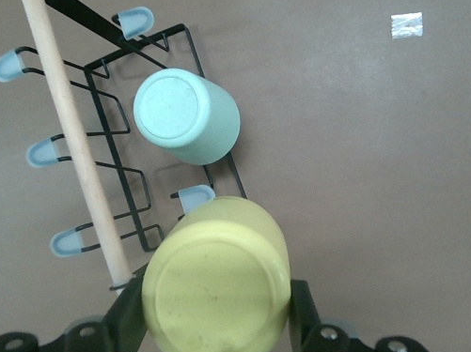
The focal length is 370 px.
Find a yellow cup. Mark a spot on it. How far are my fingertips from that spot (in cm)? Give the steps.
Where the fingertips would meet: at (220, 297), depth ≈ 16.4 cm
Yellow cup: at (215, 296), depth ≈ 13.5 cm
Forward = object depth - fingertip depth = 13.5 - 16.4 = -2.9 cm
Right of the fingertips ≈ 0.0 cm
Down from the fingertips ≈ -1.1 cm
Distance = √(forward² + right² + down²) = √((-2.9)² + 0.0² + (-1.1)²) = 3.1 cm
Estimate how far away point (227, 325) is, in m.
0.134
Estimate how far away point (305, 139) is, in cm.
38.8
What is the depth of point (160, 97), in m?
0.251
